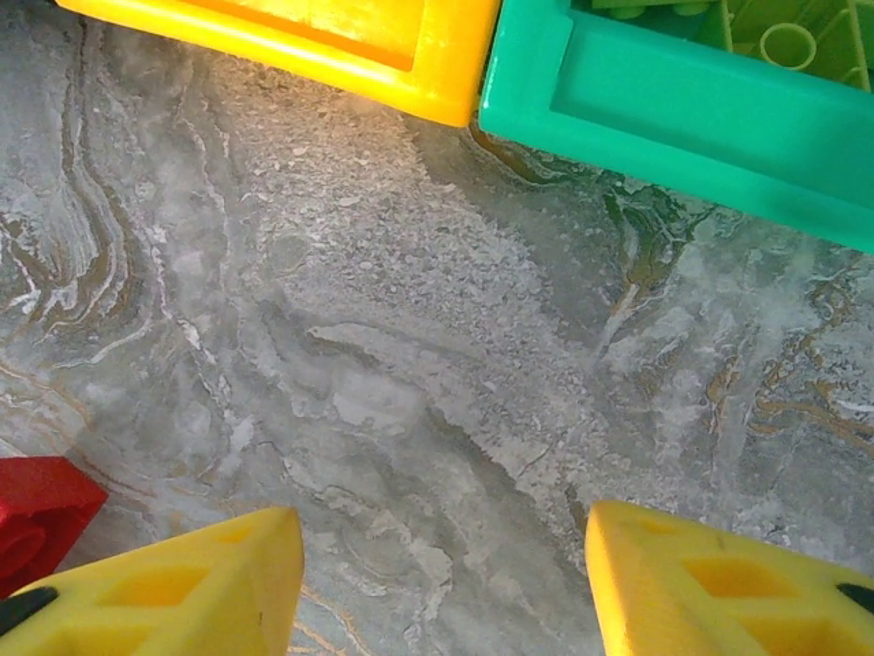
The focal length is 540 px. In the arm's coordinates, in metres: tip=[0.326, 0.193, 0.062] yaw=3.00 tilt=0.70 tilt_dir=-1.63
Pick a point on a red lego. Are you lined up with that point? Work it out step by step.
Red lego: pixel (49, 499)
Where the gripper would land if lowered vertically: (456, 510)
Error right in the image ≈ -0.096 m
Error up in the image ≈ 0.005 m
Image right, in the arm's axes = (cos(yaw), sin(yaw)) = (cos(3.00), sin(3.00)) = (-0.990, 0.141)
Image up, in the arm's axes = (-sin(yaw), cos(yaw)) = (-0.141, -0.990)
Move = error right × image right + error up × image up = -0.096 × (-0.990, 0.141) + 0.005 × (-0.141, -0.990) = (0.094, -0.018) m
Target = tip + move = (0.326, 0.193) + (0.094, -0.018) = (0.420, 0.175) m
Distance to move = √(0.094² + (-0.018)²) = 0.096 m
Lined up (within 0.02 m)? 0.096 ≥ 0.02, so no
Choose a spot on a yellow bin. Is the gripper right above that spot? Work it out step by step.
Yellow bin: pixel (411, 55)
Where the gripper would land if lowered vertically: (456, 510)
Error right in the image ≈ -0.007 m
Error up in the image ≈ 0.103 m
Image right, in the arm's axes = (cos(yaw), sin(yaw)) = (cos(3.00), sin(3.00)) = (-0.990, 0.141)
Image up, in the arm's axes = (-sin(yaw), cos(yaw)) = (-0.141, -0.990)
Move = error right × image right + error up × image up = -0.007 × (-0.990, 0.141) + 0.103 × (-0.141, -0.990) = (-0.008, -0.103) m
Target = tip + move = (0.326, 0.193) + (-0.008, -0.103) = (0.318, 0.090) m
Distance to move = √((-0.008)² + (-0.103)²) = 0.103 m
Lined up (within 0.02 m)? 0.103 ≥ 0.02, so no
